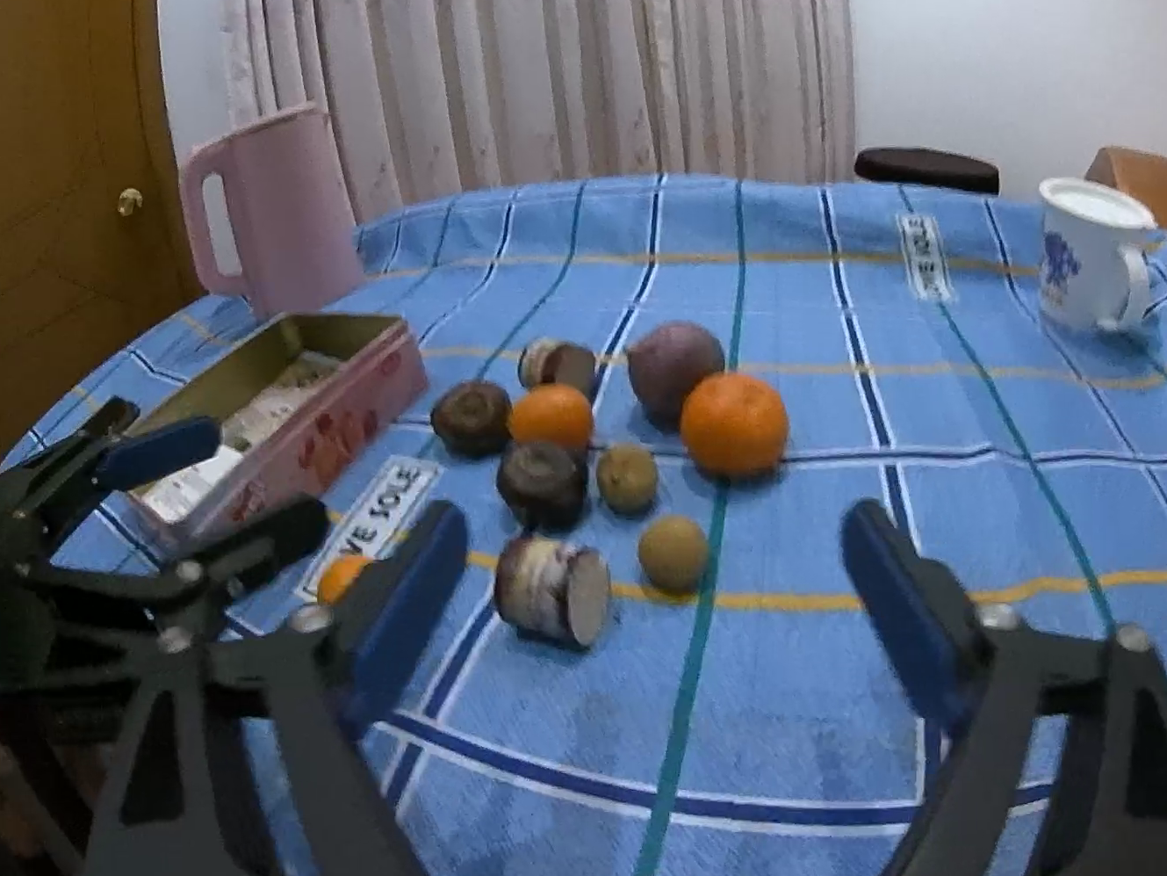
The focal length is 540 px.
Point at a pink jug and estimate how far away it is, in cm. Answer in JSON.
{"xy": [269, 210], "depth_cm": 42.5}
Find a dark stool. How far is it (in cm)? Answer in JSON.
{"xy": [927, 170], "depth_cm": 175.1}
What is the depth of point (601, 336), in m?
0.359
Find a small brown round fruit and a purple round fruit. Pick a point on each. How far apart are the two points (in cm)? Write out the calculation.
Small brown round fruit: at (673, 553), depth ≈ 17.8 cm
Purple round fruit: at (673, 367), depth ≈ 24.8 cm
Offset across the image ≈ 6.4 cm
Depth offset = 24.8 − 17.8 = 7.0 cm
Distance = √(offset across the image² + depth offset²) = √(6.4² + 7.0²) = 9.5 cm
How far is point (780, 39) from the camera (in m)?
1.826
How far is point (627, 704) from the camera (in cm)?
14.2
